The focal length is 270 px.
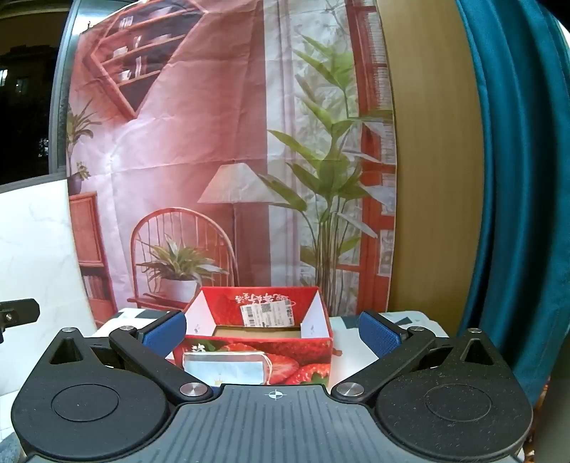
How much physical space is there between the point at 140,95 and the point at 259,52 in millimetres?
423

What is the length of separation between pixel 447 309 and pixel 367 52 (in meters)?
0.84

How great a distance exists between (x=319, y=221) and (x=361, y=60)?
531 mm

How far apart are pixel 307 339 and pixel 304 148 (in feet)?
1.75

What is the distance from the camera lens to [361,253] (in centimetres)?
78.7

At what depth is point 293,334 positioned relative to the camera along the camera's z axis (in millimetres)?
642

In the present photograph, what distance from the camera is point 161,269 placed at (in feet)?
2.88

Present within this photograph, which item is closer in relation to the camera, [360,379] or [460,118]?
[360,379]

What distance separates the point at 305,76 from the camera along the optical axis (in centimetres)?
66.6

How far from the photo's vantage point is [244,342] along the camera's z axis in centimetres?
44.1

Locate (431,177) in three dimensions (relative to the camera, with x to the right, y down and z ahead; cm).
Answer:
(45.3, -20.5, 65.2)

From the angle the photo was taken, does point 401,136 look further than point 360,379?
Yes

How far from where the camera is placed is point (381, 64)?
626 millimetres

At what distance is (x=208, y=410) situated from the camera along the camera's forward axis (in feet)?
0.16

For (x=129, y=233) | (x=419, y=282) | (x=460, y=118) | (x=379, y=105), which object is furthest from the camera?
(x=129, y=233)

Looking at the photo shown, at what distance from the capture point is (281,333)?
65.3 cm

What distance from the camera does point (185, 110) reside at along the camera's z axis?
72.5cm

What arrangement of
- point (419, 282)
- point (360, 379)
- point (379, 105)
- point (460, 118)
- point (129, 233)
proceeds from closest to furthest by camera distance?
1. point (360, 379)
2. point (460, 118)
3. point (379, 105)
4. point (419, 282)
5. point (129, 233)

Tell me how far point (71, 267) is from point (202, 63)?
107.9 centimetres

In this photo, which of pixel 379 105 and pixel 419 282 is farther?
pixel 419 282

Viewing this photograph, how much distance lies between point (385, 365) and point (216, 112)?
820 millimetres

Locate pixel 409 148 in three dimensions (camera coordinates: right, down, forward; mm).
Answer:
(400, -296, 672)

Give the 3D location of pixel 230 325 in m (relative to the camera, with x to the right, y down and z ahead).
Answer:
(-0.114, 0.201, 0.677)
